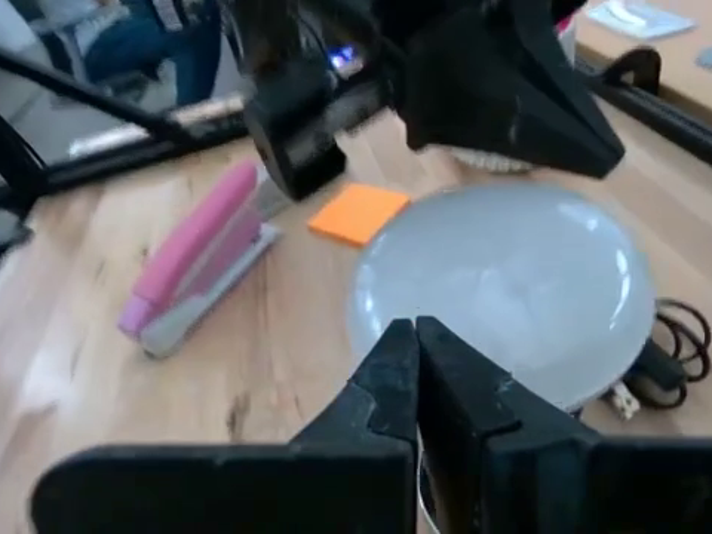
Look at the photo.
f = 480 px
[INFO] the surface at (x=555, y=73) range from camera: 0.17 m.
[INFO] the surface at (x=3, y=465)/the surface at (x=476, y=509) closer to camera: The surface at (x=476, y=509).
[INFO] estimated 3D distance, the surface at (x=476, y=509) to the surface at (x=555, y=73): 0.16 m.
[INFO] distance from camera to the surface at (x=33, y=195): 0.67 m.
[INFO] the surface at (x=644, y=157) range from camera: 0.44 m.
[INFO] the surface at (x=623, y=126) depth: 0.49 m.
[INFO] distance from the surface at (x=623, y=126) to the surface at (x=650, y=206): 0.14 m.
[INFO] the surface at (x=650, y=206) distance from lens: 0.39 m.
